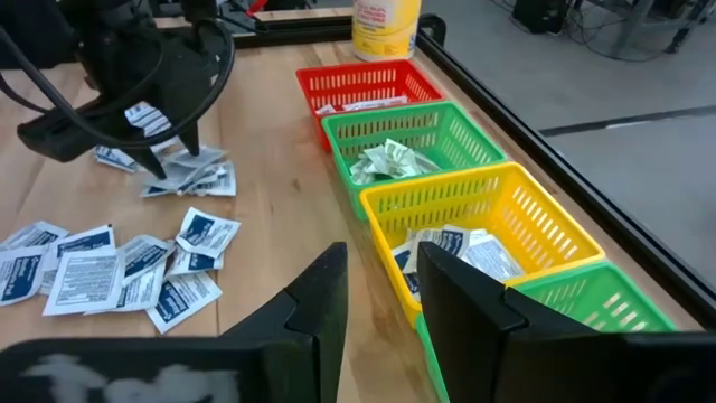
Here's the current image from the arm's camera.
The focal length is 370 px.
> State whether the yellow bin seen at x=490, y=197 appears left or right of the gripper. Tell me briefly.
Relative to the gripper, the yellow bin seen at x=490, y=197 is on the right.
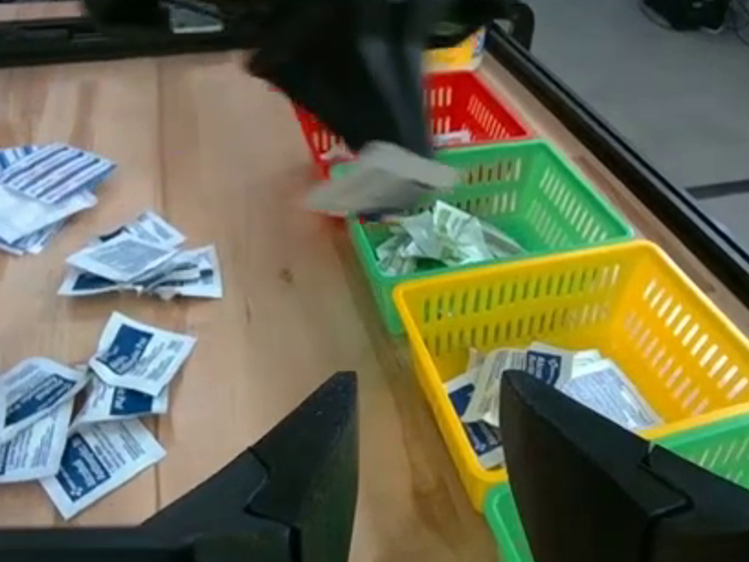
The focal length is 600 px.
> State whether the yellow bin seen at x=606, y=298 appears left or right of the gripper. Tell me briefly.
Relative to the gripper, the yellow bin seen at x=606, y=298 is on the right.
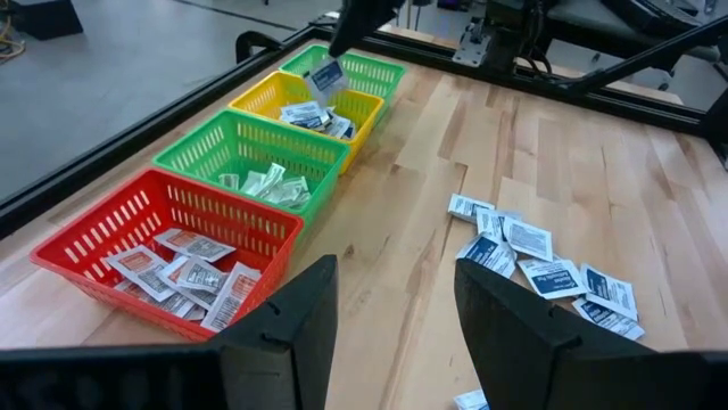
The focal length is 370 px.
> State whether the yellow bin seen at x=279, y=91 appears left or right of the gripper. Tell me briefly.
Relative to the gripper, the yellow bin seen at x=279, y=91 is on the left.
